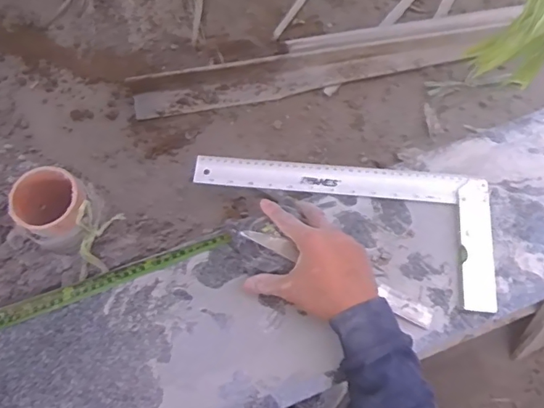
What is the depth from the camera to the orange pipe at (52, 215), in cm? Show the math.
Edge pixels: (49, 165), (50, 251)
Physical size across the line of sight ~ 10.9 cm
Size in the image = sqrt((50 - 49)**2 + (251 - 165)**2) = 86 px
Focal length ~ 480 px
Distance from the camera = focal length * physical size / size in the image = 480 * 10.9 / 86 = 60.8 cm
